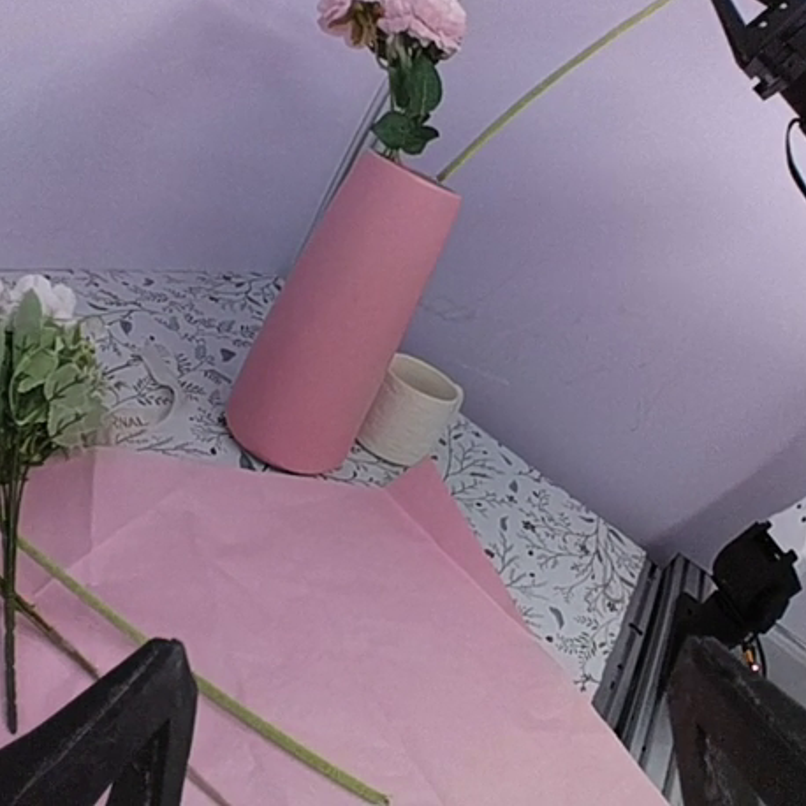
* **side offset the vase located at [333, 331]:** left 8 cm
* **the paper located at [305, 593] L/R:** left
